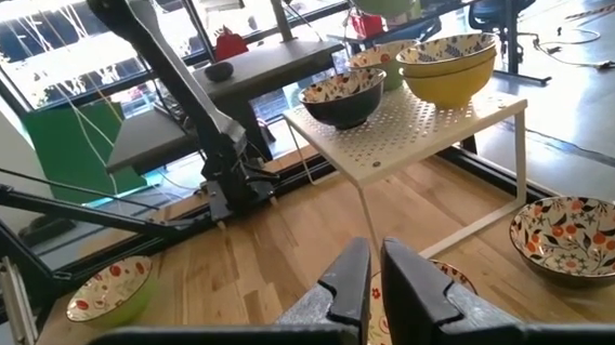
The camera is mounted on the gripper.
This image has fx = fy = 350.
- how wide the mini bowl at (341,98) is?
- Looks like 9.9 centimetres.
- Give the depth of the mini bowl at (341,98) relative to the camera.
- Roughly 42.9 centimetres.
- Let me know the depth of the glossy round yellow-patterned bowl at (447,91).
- I'd say 41.3 centimetres.
